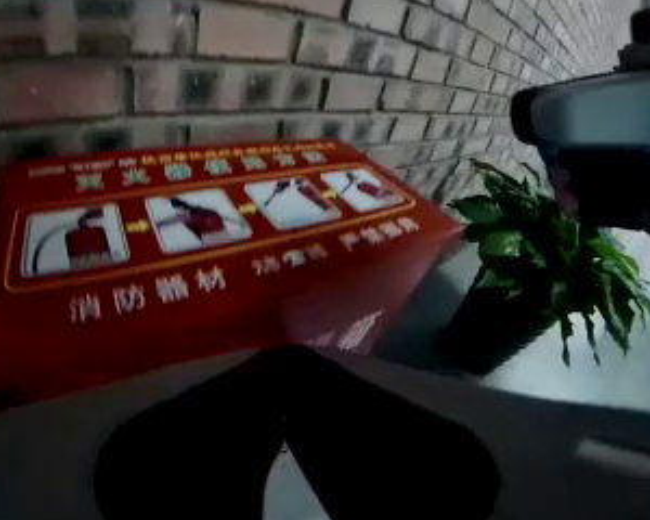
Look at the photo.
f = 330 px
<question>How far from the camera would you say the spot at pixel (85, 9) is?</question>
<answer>16.8 centimetres</answer>
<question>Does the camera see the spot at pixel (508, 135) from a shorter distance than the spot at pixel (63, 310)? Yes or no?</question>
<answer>No</answer>
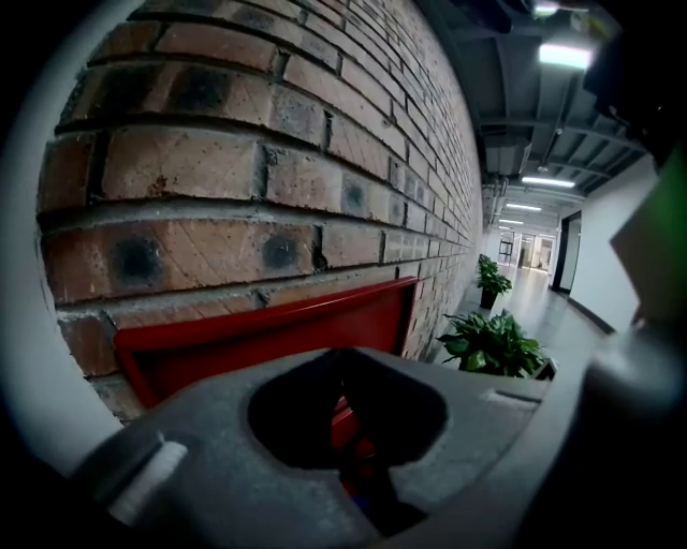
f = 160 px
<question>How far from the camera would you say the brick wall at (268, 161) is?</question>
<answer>11.1 centimetres</answer>
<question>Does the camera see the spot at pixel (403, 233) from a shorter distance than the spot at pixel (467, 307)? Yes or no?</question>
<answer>Yes</answer>
